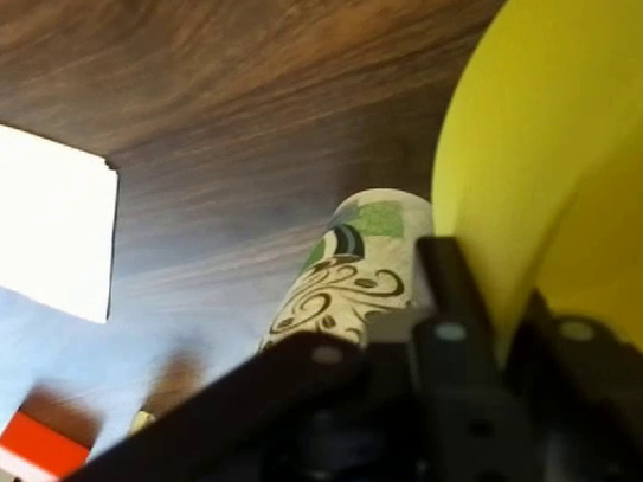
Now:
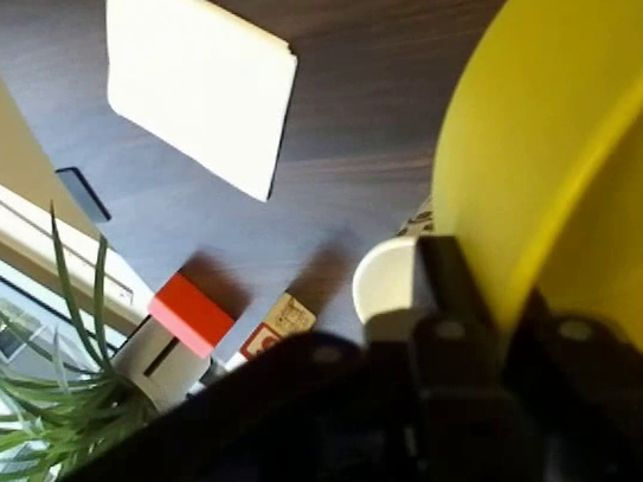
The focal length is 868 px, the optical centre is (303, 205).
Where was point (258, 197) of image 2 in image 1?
[96, 318]
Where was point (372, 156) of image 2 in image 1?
[211, 259]
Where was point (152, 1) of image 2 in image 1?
out of view
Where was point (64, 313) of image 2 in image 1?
out of view
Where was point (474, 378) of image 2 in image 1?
on the gripper
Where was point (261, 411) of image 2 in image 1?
on the gripper
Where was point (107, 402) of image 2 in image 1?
out of view
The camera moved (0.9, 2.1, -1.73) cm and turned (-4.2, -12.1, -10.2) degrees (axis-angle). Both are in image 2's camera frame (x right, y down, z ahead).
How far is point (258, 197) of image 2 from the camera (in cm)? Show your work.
Match in image 1: (96, 318)
Lens distortion: small
Without the rotation = (96, 318) rotated by (4.2, 12.1, 10.2) degrees = (272, 231)
Disparity in y = 231 - 197 = 34 px
Pixels from centre = 231 - 205 = 26 px
Depth = (focal length * move down - pixels from centre * move ahead) / disparity = (868 * 2.1 - 26 * (-1.73)) / 34 = (1822.8 - (-44.98)) / 34 = 1867.78 / 34 = 54.9 cm
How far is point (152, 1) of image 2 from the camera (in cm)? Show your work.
Match in image 1: out of view, so can't triangulate
Depth ~ 48.7 cm
